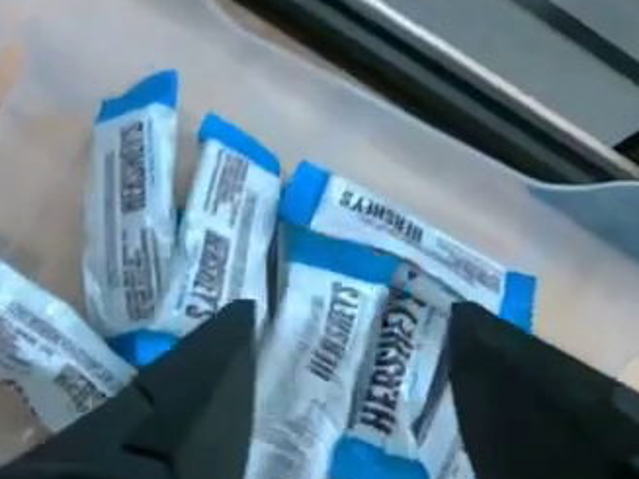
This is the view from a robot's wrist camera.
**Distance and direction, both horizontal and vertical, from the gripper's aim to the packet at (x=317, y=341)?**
left by 0.8 centimeters and down by 4.3 centimeters

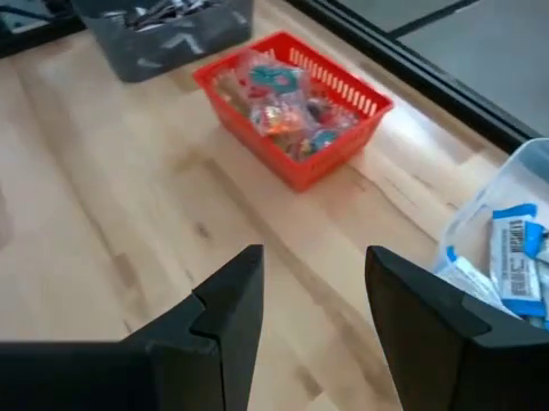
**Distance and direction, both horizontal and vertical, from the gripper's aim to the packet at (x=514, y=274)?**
right by 14.7 centimeters and down by 8.3 centimeters

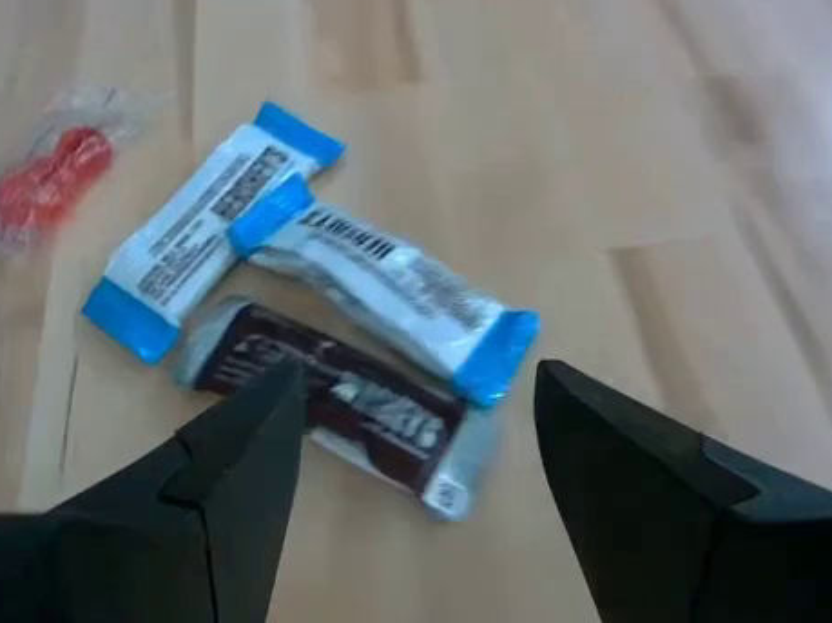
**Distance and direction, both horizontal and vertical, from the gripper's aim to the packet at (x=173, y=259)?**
left by 7.2 centimeters and up by 0.2 centimeters

